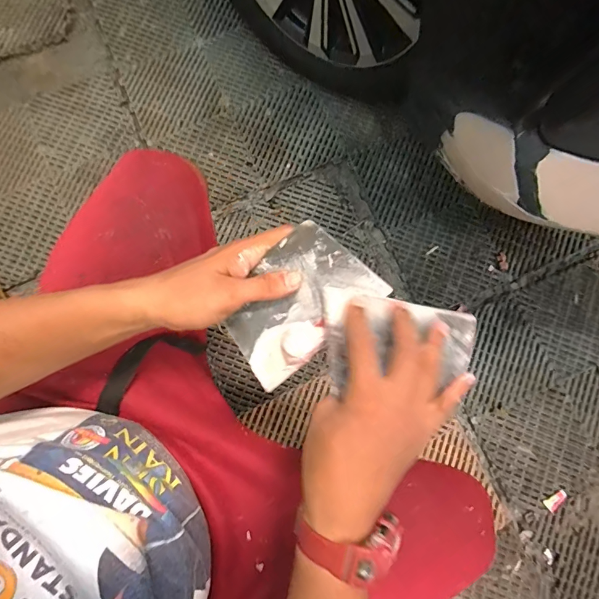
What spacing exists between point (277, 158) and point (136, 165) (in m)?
0.459

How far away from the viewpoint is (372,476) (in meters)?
0.292

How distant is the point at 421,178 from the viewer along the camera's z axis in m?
0.890

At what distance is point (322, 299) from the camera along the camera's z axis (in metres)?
0.354

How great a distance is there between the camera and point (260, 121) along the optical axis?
897 millimetres

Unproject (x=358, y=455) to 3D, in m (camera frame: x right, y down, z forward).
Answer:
(0.043, 0.114, 0.287)

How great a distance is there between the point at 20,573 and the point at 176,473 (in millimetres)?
179

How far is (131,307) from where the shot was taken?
0.321 meters

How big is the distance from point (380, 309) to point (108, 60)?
976 mm

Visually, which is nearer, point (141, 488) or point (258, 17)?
point (141, 488)

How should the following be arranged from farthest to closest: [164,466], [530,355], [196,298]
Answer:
[530,355], [164,466], [196,298]

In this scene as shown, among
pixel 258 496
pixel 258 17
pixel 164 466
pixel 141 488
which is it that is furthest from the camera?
pixel 258 17

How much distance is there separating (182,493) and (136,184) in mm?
349

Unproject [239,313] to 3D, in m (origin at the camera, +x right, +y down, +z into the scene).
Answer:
(-0.054, 0.013, 0.357)

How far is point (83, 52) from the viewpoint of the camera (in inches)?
37.29

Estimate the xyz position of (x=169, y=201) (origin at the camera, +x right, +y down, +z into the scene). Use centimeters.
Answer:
(-15.4, -11.6, 46.8)

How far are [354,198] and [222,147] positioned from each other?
318mm

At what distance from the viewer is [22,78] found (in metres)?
0.922

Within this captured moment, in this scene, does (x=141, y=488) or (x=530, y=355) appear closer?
(x=141, y=488)

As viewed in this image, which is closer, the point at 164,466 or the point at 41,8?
the point at 164,466

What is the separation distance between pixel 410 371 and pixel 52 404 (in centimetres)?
38.3

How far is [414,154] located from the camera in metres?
0.906

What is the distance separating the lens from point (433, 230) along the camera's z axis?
86.6 cm
